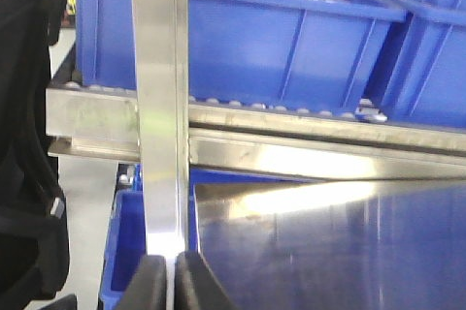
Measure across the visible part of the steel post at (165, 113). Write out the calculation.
True span ≈ 6.2 cm
Endpoints: (138, 114), (187, 113)
Apparent span = √((187 − 138)² + (114 − 113)²) = 49 px
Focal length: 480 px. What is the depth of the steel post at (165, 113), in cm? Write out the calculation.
Depth = focal length × true span / apparent span = 480 × 6.2 / 49 = 60.7 cm
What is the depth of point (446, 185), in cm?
65.7
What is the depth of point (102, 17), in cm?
67.8
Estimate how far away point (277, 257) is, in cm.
52.3
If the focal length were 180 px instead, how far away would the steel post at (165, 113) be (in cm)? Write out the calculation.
Depth = focal length × true span / apparent span = 180 × 6.2 / 49 = 22.8 cm
